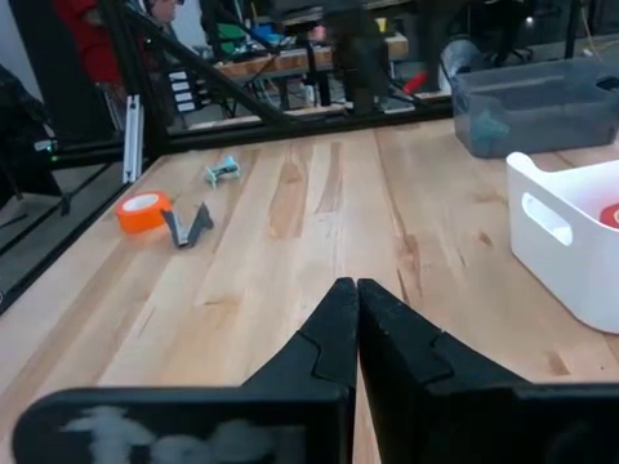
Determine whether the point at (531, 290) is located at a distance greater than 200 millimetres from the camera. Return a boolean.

True

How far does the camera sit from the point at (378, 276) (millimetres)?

Roughly 355 millimetres.

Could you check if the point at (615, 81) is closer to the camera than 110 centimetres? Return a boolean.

True

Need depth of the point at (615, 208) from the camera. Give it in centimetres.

Roughly 33.5 centimetres.

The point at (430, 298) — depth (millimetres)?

Roughly 321 millimetres.

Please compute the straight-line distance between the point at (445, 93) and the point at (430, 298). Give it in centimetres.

Roughly 52.4 centimetres.

